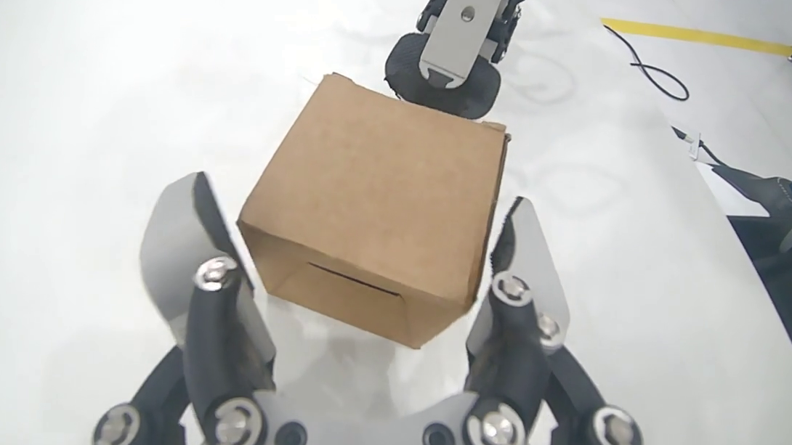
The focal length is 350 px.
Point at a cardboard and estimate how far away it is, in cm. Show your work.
Position in the image: (365, 222)
Edge pixels: (262, 176), (485, 245)
Size in the image = √((485 − 262)² + (245 − 176)²) = 233 px
Real size ≈ 7.9 cm
Depth = focal length × real size ÷ size in the image = 350 × 7.9 ÷ 233 = 11.9 cm
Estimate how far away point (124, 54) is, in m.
0.261
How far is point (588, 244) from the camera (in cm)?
21.5
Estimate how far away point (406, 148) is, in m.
0.131
